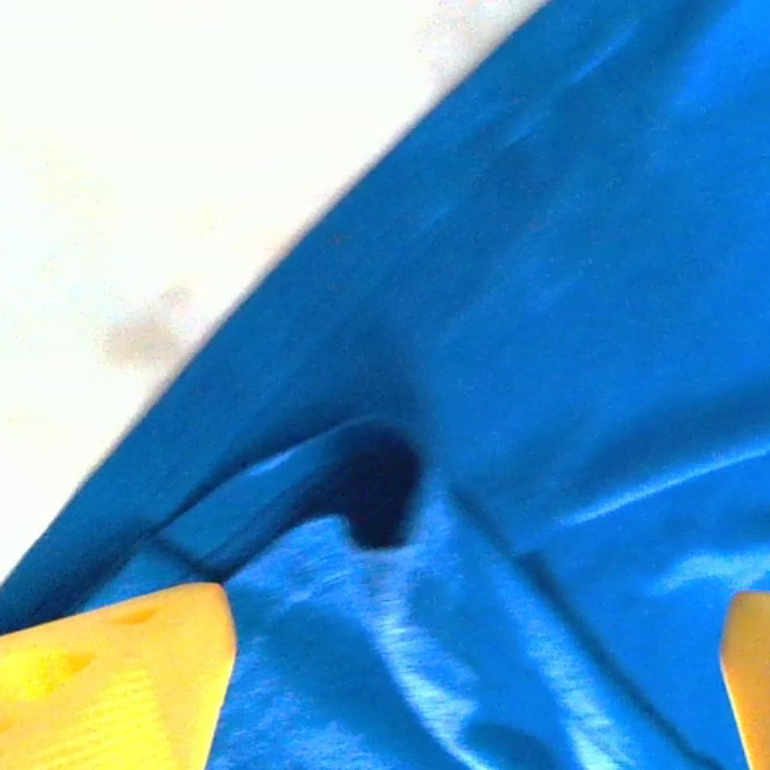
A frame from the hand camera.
Which way should you move, and how far in each direction, so you point directly at the shirt at (692, 323)? Round it.
Translate 6 cm right and 1 cm up.
What's the vertical misalignment between the gripper heading and the cloth at (474, 690), seen in the wrist cam? Round it.
Approximately 7 cm down.
tcp to the shirt at (692, 323) along the approach axis, how far
Round it.
About 10 cm, forward only.
how far ahead of the gripper tips is the cloth at (474, 690) along its axis
Round it.
Approximately 5 cm.
